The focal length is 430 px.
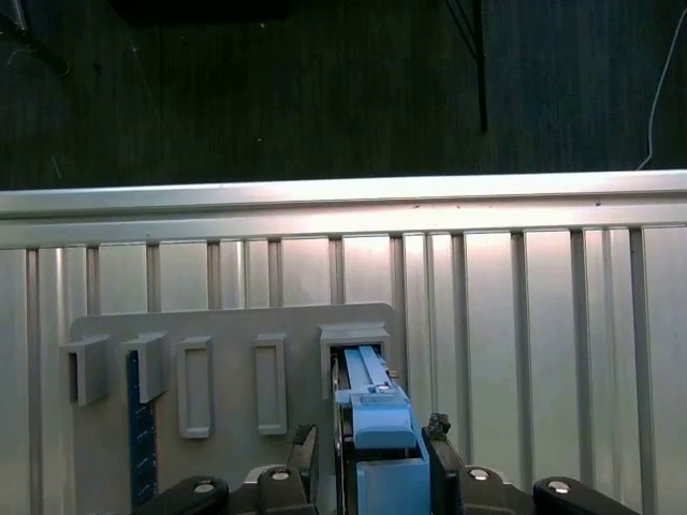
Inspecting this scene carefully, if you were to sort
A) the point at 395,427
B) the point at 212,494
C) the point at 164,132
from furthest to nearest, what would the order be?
the point at 164,132 → the point at 395,427 → the point at 212,494

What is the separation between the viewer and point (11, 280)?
271 millimetres

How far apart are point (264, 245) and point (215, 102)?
3.124ft

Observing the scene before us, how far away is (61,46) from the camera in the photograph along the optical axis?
1.090m

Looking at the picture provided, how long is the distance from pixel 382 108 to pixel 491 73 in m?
0.307

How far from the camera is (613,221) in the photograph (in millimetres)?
279

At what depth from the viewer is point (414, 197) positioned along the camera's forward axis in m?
0.277

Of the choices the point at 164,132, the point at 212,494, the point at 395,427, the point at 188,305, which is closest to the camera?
the point at 212,494

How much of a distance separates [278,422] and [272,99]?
99.5cm

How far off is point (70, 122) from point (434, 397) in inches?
47.61

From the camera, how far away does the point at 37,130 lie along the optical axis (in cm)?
109.3

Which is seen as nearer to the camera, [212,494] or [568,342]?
[212,494]

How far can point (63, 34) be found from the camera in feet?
3.571

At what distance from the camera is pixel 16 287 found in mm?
271

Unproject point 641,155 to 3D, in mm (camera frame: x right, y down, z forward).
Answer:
(794, -286, 1120)

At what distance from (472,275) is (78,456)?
27.5cm

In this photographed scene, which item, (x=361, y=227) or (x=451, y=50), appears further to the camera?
(x=451, y=50)

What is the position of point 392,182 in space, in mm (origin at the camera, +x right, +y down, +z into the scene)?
(32, -52, 277)

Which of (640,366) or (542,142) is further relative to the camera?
(542,142)

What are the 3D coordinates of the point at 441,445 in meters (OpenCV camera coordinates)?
(0.029, 0.055, 0.126)

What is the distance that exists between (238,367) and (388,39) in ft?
3.536

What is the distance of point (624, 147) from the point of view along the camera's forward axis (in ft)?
3.671

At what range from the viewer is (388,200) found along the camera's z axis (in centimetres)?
27.7
